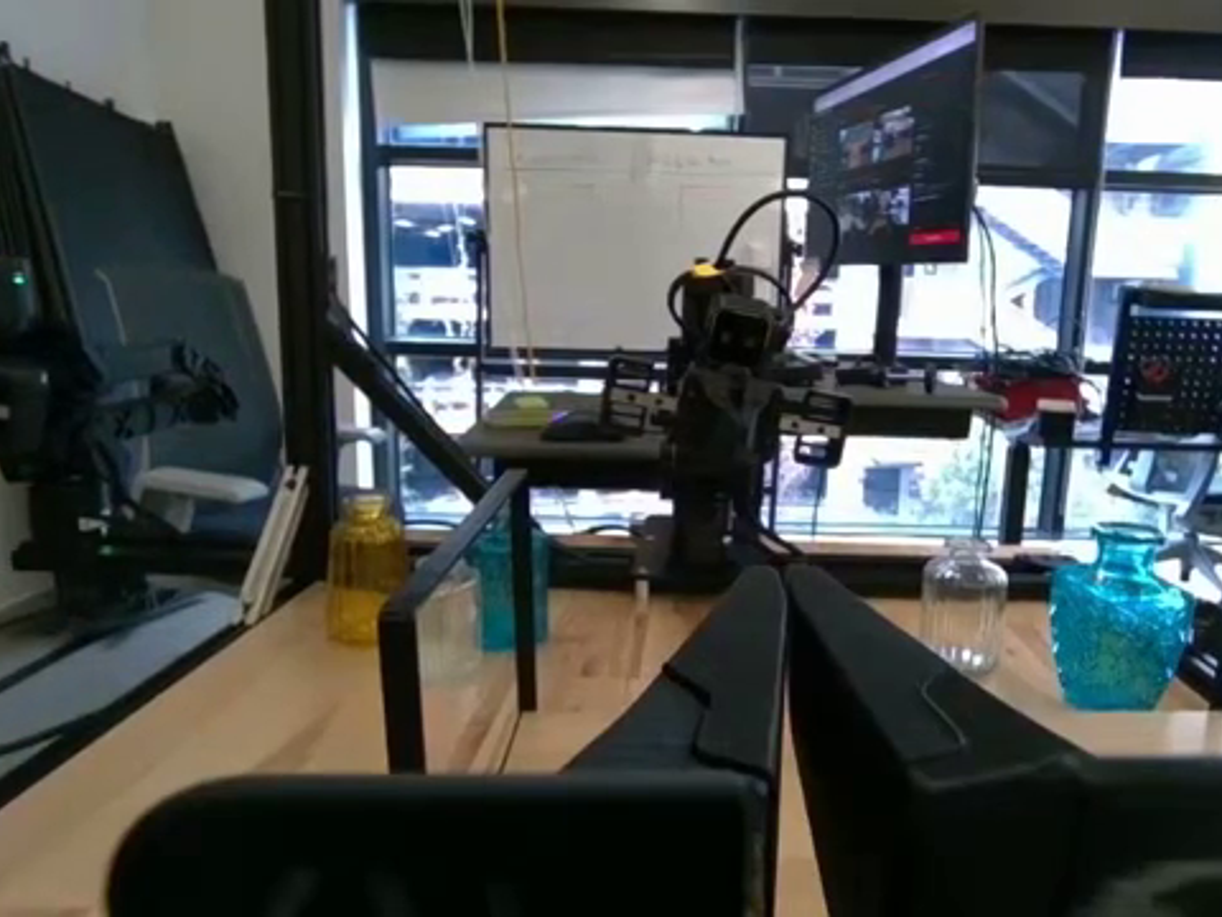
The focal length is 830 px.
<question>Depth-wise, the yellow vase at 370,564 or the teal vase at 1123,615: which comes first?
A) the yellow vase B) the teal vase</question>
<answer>B) the teal vase</answer>
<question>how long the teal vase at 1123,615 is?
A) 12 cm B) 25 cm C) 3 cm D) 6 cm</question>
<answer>A) 12 cm</answer>
